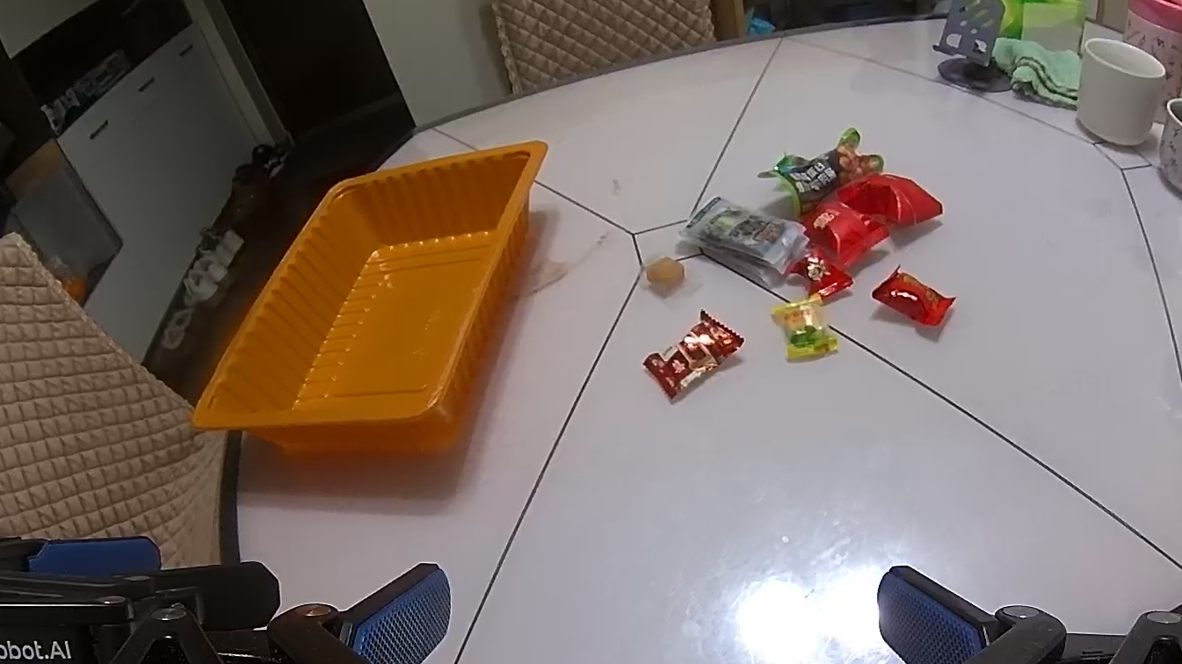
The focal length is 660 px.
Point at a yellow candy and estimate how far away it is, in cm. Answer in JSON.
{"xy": [804, 328], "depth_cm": 39.0}
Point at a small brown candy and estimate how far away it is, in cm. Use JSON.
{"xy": [666, 270], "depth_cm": 44.3}
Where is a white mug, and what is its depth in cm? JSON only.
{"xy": [1120, 90], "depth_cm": 43.2}
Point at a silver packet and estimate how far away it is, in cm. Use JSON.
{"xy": [743, 237], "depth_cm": 43.5}
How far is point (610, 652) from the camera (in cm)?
30.6
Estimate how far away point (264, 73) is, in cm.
247.6
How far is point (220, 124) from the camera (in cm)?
228.8
